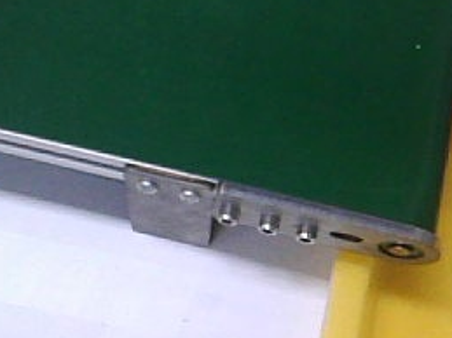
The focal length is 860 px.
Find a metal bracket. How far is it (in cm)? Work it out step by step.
Location: (170, 204)
Opposite edges: (126, 195), (211, 214)
Apparent span = sqrt((211 - 126)^2 + (214 - 195)^2) = 87 px
Physical span: about 3.4 cm
Depth = focal length * physical span / apparent span = 860 * 3.4 / 87 = 33.6 cm
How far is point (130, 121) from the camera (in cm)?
30.5
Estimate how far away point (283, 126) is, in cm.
30.5
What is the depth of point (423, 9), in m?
0.324
